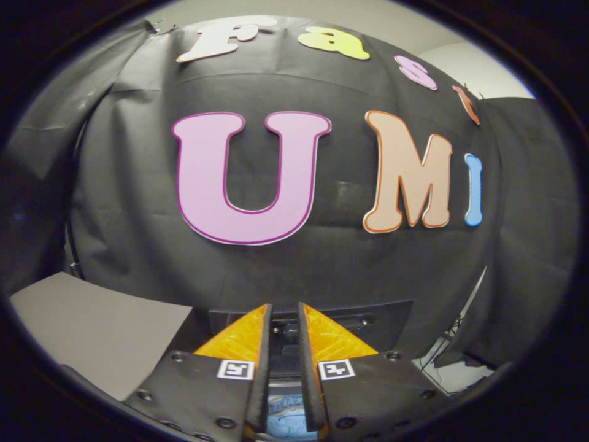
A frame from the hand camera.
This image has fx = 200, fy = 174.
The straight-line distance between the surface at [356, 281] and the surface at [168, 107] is 59.7 cm.
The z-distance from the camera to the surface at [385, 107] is 34.8 cm.
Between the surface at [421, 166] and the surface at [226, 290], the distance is 52.1 cm.
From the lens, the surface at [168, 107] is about 29.8 cm away.
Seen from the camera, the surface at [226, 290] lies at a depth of 36.2 cm.
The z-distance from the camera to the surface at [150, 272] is 33.1 cm.
